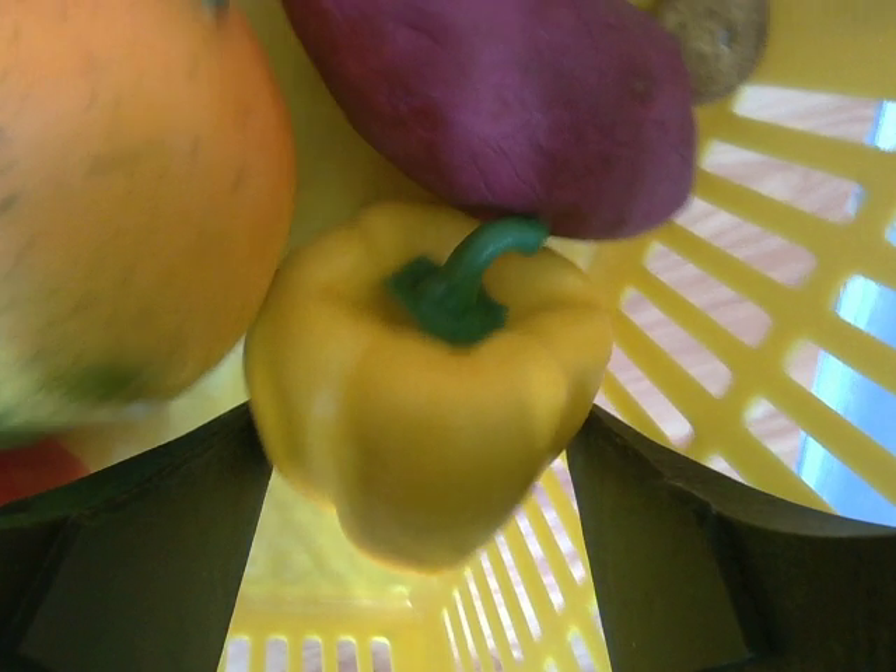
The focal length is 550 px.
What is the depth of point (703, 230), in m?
0.13
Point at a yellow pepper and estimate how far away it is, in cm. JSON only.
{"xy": [417, 385], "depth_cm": 9.9}
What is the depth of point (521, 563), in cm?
18.2
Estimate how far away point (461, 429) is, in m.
0.10
